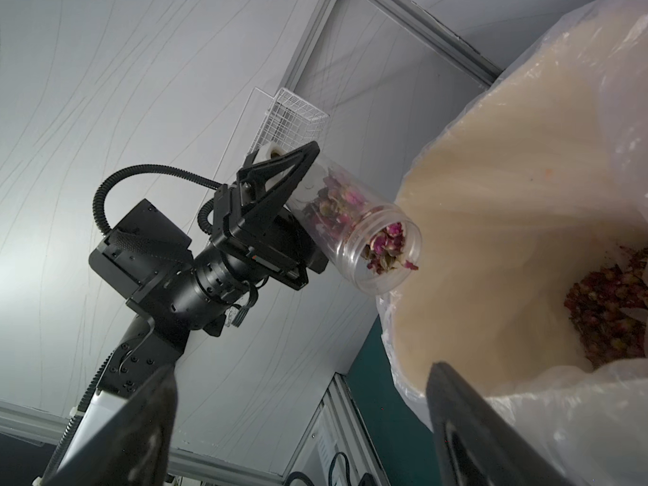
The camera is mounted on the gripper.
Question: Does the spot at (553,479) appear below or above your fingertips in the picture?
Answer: below

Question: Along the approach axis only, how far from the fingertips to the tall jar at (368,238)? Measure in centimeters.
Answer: 11.8 cm

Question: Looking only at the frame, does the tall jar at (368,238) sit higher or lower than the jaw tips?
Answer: higher

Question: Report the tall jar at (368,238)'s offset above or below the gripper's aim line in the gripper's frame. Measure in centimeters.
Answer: down: 2.7 cm

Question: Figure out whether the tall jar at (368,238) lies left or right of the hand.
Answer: right

